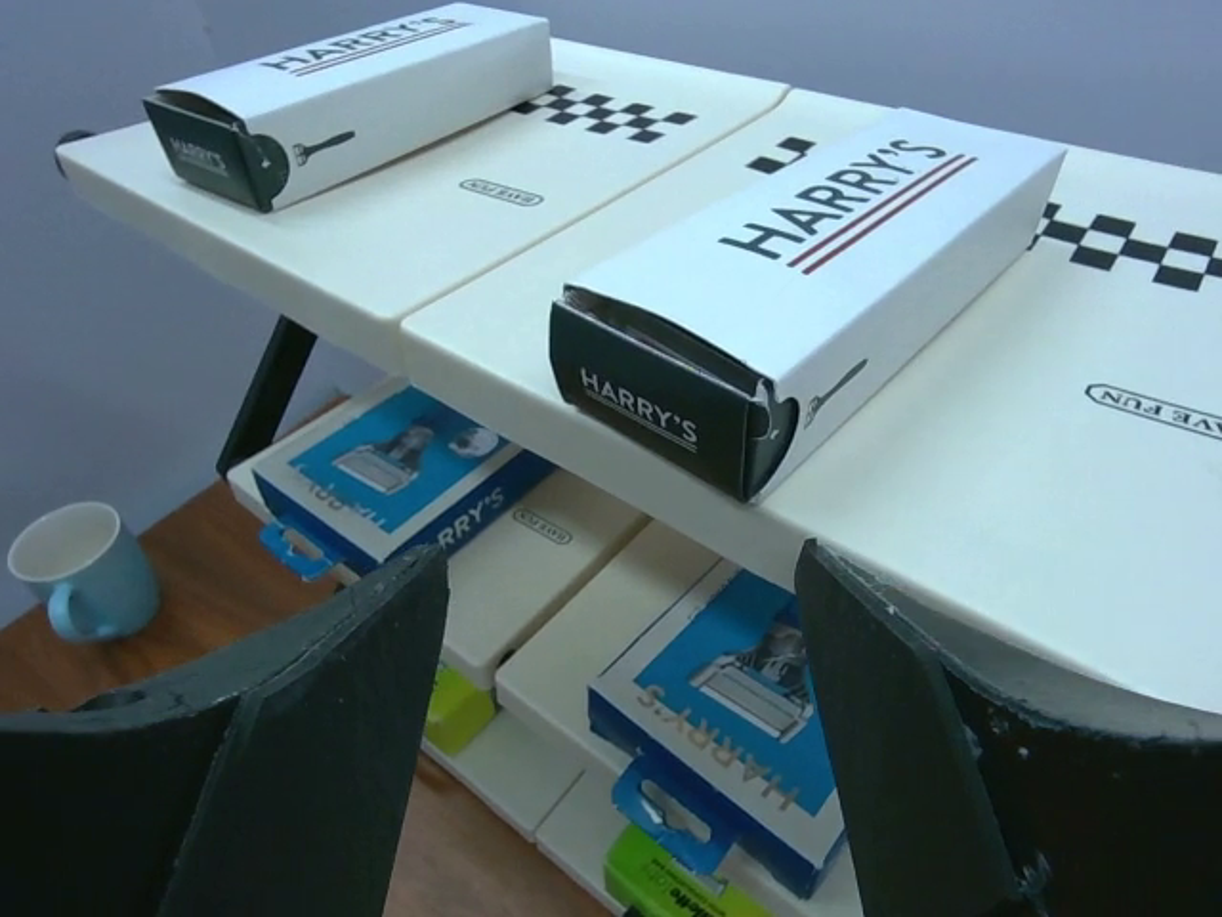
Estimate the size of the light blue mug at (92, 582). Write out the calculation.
True span ≈ 12.0 cm
Opposite edges: (45, 516), (129, 634)
Span in the image = √((129 − 45)² + (634 − 516)²) = 145 px
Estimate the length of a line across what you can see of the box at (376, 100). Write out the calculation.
True span ≈ 17.4 cm
Opposite edges: (171, 161), (548, 50)
Span in the image = √((548 − 171)² + (161 − 50)²) = 393 px
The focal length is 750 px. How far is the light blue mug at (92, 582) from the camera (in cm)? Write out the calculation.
Distance from the camera = focal length × true span ÷ span in the image = 750 × 12.0 ÷ 145 = 62.1 cm
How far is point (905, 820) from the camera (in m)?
0.094
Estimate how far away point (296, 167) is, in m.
0.273
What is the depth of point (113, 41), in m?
0.594
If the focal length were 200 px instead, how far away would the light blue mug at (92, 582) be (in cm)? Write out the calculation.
Distance from the camera = focal length × true span ÷ span in the image = 200 × 12.0 ÷ 145 = 16.6 cm
